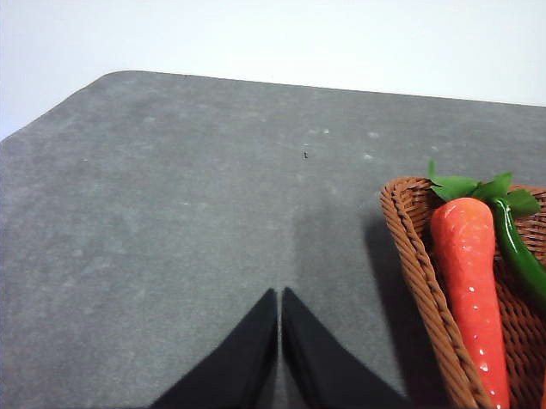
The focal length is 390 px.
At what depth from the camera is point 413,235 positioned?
0.24m

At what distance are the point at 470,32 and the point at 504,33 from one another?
0.06 m

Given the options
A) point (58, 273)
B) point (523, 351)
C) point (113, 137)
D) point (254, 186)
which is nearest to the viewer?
point (523, 351)

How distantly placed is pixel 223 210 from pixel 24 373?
0.20 meters

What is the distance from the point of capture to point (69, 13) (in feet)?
2.21

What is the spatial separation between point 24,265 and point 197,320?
141 millimetres

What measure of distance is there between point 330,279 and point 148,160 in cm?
25.5

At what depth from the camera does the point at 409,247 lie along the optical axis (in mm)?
234

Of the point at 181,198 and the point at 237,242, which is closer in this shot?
the point at 237,242

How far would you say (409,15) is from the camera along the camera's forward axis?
0.64 meters

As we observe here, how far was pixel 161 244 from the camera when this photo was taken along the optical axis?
12.84 inches

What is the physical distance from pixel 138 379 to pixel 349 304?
0.15 metres

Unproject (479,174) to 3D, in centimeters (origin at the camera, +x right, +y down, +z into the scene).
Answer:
(25.0, -3.6, 46.8)

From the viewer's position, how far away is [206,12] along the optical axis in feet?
2.16

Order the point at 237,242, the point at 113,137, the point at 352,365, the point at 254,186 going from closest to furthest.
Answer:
the point at 352,365 → the point at 237,242 → the point at 254,186 → the point at 113,137

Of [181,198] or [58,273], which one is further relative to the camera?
[181,198]

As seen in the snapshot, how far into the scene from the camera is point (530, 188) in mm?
307

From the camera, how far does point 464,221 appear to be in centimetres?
26.1

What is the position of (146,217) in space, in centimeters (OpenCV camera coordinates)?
(-11.3, 1.2, 35.5)

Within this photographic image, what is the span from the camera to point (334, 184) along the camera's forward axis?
1.404ft

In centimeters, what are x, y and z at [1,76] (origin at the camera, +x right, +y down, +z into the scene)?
(-50.5, -23.8, 74.0)

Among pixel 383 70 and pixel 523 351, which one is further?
pixel 383 70

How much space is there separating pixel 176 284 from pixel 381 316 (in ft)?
0.49
